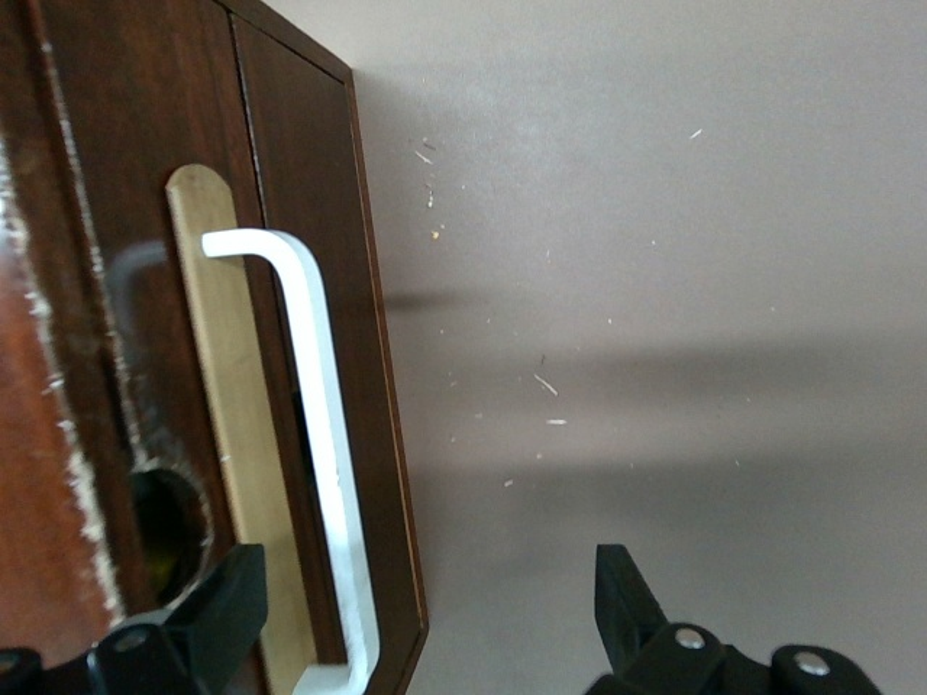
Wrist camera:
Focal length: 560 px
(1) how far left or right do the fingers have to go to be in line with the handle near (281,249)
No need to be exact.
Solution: For the handle near (281,249): 2 in to the left.
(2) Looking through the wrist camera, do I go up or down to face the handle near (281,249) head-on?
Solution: It's up.
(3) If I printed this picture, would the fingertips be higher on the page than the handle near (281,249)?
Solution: No.
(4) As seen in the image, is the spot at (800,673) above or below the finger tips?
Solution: In the image, the spot at (800,673) is below the finger tips.
